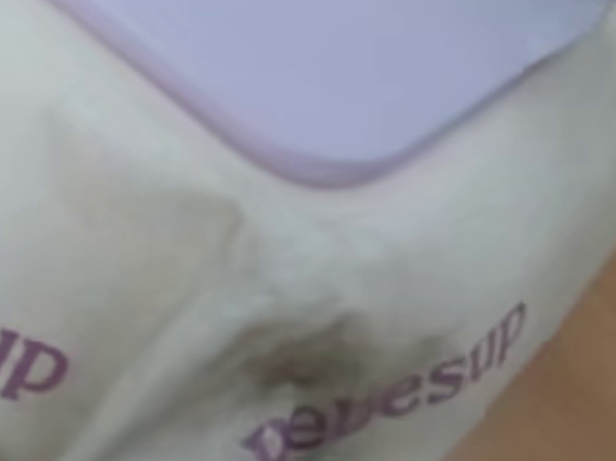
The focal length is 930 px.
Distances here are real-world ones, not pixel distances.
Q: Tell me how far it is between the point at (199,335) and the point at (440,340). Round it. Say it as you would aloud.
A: Three centimetres.
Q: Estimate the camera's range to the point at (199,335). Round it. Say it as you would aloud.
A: Ten centimetres.
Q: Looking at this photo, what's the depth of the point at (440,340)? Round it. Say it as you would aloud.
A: Twelve centimetres.
